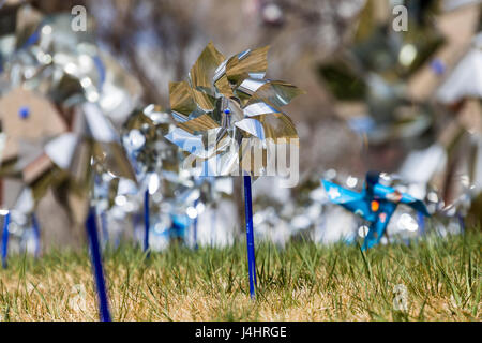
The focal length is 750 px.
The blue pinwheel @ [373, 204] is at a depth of 1.057 meters.
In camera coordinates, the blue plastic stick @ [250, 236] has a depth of 0.833 meters.
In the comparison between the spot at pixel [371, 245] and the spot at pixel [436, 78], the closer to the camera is the spot at pixel [436, 78].
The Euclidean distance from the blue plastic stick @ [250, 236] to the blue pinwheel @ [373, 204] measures 0.285 meters.
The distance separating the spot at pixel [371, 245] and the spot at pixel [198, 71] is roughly 0.357 meters.
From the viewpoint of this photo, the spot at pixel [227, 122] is 0.841 meters away.
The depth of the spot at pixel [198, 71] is 0.834 meters.
